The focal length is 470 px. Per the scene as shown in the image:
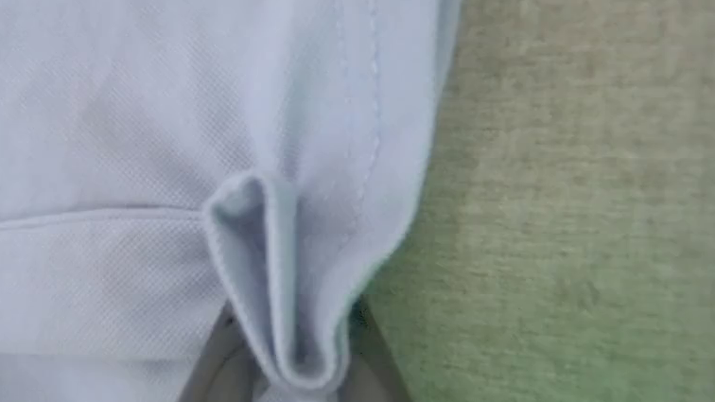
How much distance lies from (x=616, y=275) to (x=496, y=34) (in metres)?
0.044

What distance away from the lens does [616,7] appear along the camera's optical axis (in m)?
0.077

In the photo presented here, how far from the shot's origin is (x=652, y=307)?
78 mm

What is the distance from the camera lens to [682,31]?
75 millimetres

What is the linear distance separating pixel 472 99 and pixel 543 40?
0.045 ft

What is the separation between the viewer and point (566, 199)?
81 millimetres

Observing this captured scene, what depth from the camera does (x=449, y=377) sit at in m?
0.086

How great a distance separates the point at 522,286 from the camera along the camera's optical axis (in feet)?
0.272

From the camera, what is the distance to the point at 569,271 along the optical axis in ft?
0.266

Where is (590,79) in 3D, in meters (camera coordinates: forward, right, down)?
(0.079, 0.036, -0.019)

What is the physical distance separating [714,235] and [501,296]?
0.032 meters

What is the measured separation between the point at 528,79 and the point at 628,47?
0.014 m

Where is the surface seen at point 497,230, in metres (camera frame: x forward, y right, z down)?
(0.083, 0.024, 0.005)

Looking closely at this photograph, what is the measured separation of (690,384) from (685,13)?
2.25 inches

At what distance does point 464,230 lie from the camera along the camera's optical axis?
8.5 centimetres

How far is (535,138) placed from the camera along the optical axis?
81 millimetres

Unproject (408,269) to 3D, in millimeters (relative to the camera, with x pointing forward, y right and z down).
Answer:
(88, 9, 13)
